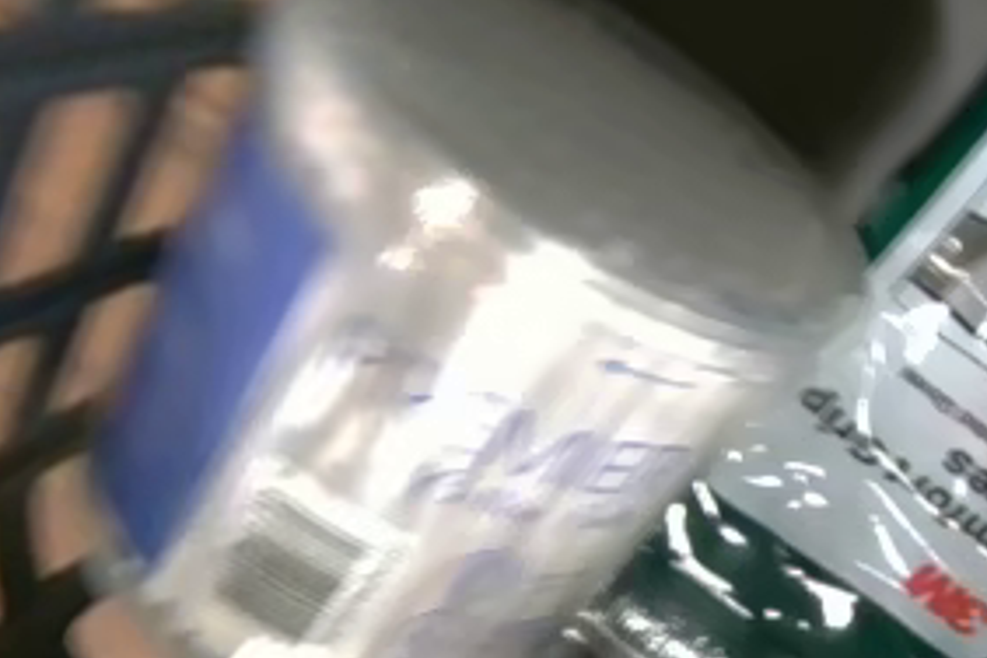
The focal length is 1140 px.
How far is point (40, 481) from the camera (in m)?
0.166
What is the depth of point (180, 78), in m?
0.132
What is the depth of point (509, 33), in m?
0.135
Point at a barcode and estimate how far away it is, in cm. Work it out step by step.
Position in the image: (295, 558)
Endpoints: (243, 537), (330, 596)
Apparent size = √((330 − 243)² + (596 − 537)²) = 105 px
True size ≈ 1.2 cm
Depth = focal length × true size ÷ apparent size = 1140 × 1.2 ÷ 105 = 13.0 cm
